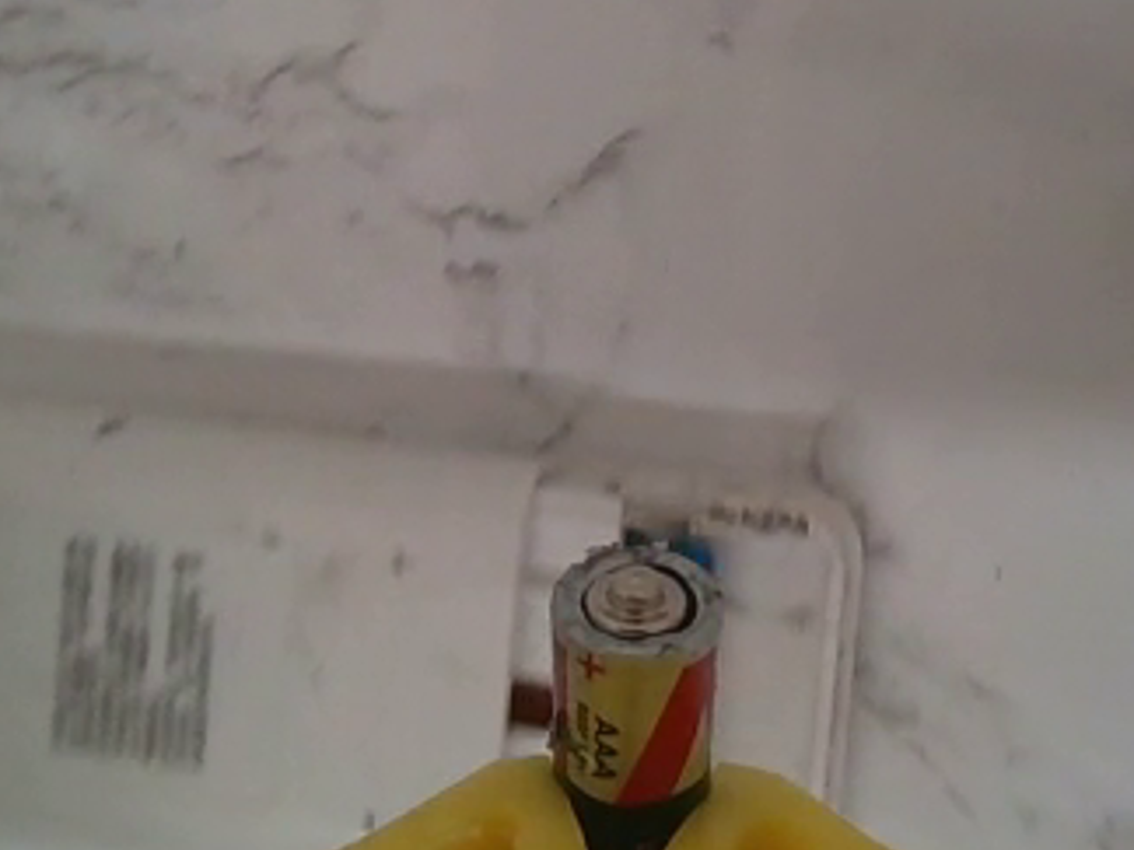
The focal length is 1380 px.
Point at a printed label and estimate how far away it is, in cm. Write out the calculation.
Pixel: (127, 694)
Opposite edges: (128, 762), (141, 538)
Span in pixels = √((141 − 128)² + (762 − 538)²) = 224 px
Real span ≈ 2.6 cm
Depth = focal length × real span / span in pixels = 1380 × 2.6 / 224 = 16.0 cm
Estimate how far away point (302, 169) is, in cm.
17.9
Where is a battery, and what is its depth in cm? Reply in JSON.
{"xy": [631, 606], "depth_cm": 8.2}
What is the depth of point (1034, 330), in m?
0.157
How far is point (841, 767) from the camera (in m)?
0.160
